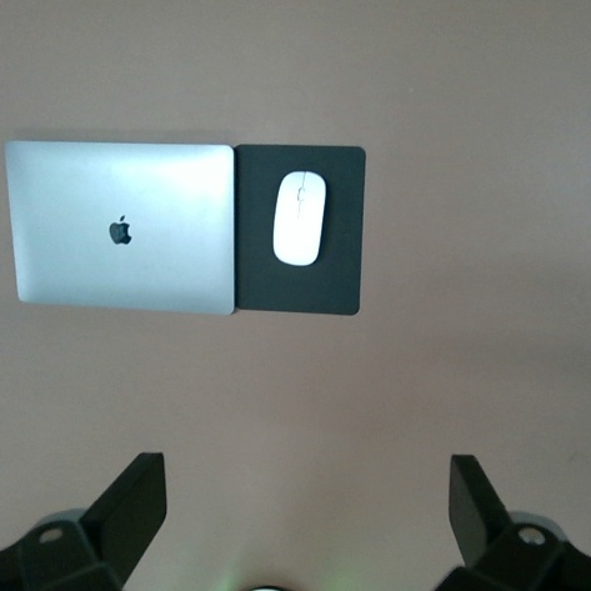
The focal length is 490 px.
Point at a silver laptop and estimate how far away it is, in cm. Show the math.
Position in the image: (124, 225)
Opposite edges: (118, 307), (122, 144)
Size in pixels = √((122 - 118)² + (307 - 144)²) = 163 px
Actual size ≈ 20.9 cm
Distance from the camera = focal length · actual size / size in pixels = 490 · 20.9 / 163 = 62.8 cm
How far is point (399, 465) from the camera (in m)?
0.654
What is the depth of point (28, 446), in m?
0.704
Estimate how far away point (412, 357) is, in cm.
62.5
